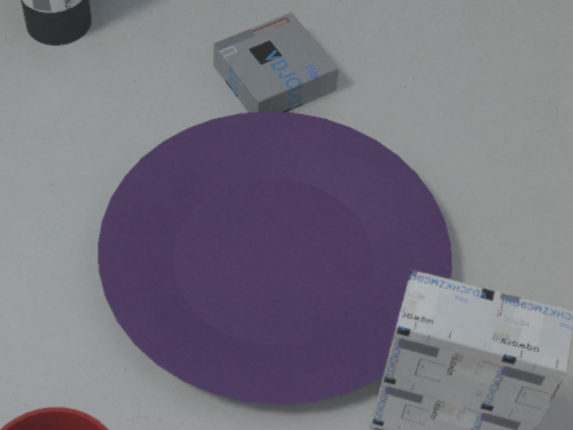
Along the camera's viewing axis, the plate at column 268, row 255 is 84.4 centimeters out.
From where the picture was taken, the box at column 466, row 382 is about 63.5 centimeters away.
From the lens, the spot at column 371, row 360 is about 78.1 centimeters away.
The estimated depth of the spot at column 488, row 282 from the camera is 84.5 centimeters.
